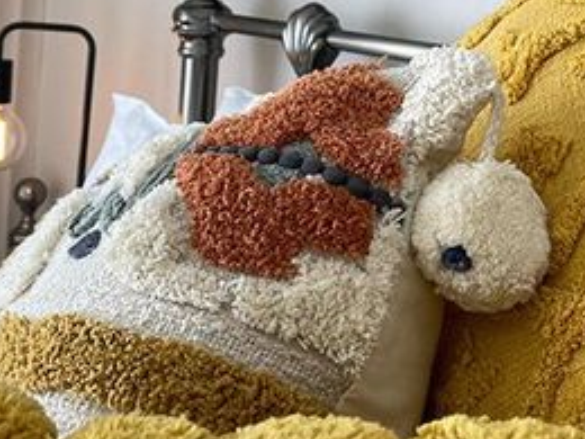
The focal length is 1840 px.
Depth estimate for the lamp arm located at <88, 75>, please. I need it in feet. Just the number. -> 9.2
